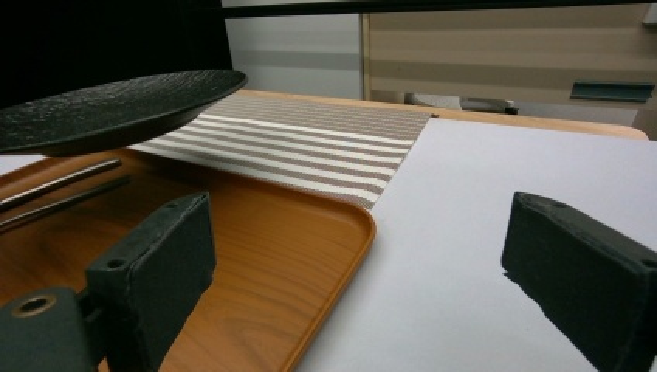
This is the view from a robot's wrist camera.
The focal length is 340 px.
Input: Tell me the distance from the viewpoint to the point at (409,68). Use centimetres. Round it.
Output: 144 centimetres.
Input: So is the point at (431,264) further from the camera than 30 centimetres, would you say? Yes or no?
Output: No.
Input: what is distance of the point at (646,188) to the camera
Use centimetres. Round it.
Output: 26 centimetres.
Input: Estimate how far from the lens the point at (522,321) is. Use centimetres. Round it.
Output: 17 centimetres.
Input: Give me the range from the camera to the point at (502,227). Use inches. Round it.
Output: 9 inches.
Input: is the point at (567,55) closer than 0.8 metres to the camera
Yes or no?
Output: No.
